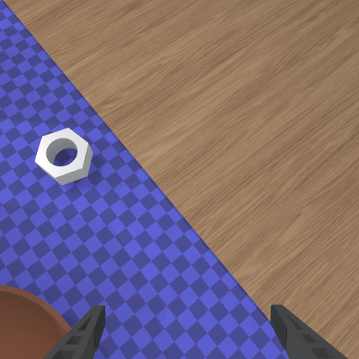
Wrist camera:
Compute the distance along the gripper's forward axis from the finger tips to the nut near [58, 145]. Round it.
Roughly 9 centimeters.
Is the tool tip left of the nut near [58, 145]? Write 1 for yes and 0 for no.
0
